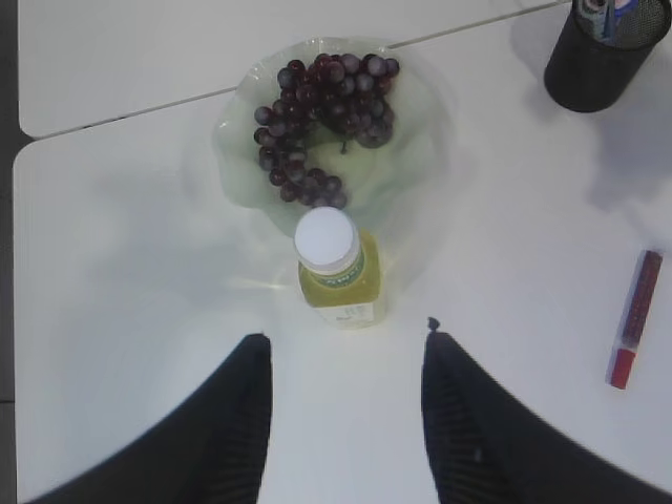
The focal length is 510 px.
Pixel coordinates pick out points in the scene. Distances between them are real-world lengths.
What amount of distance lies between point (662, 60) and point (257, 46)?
446mm

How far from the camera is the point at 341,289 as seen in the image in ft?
1.200

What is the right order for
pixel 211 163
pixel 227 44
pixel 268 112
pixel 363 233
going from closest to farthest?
pixel 363 233 < pixel 268 112 < pixel 211 163 < pixel 227 44

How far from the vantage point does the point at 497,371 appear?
476 millimetres

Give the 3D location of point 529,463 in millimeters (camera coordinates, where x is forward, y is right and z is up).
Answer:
(69, 26, -30)

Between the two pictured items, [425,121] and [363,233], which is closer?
[363,233]

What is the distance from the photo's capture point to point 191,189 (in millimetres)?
575

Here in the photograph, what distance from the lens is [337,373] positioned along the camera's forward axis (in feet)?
1.621

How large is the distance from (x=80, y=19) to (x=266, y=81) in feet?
1.004

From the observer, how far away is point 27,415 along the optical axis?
1.723 ft

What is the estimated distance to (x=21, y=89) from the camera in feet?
2.124

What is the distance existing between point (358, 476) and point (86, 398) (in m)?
0.281

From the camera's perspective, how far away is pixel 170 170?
58.6 cm

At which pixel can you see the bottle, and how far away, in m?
(336,272), 0.327 m

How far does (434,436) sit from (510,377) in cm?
40.1

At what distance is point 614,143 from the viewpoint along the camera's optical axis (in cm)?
52.8

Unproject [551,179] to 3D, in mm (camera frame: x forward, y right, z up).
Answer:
(525, 217, 57)

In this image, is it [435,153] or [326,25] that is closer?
[435,153]
